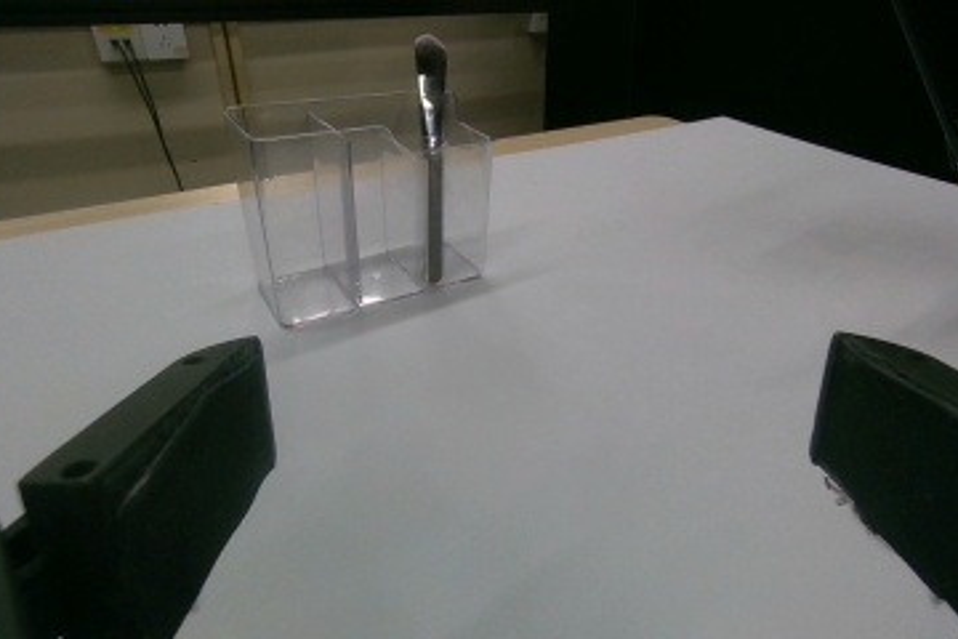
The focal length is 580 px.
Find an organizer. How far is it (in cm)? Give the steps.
Pixel: (360, 211)
Edges: (342, 96), (398, 296)
Apparent size = √((398 − 342)² + (296 − 96)²) = 208 px
Actual size ≈ 11.3 cm
Distance from the camera = focal length × actual size / apparent size = 580 × 11.3 / 208 = 31.5 cm
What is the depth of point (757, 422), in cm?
26.3
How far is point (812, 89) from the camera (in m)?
1.105
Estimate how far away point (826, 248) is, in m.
0.420
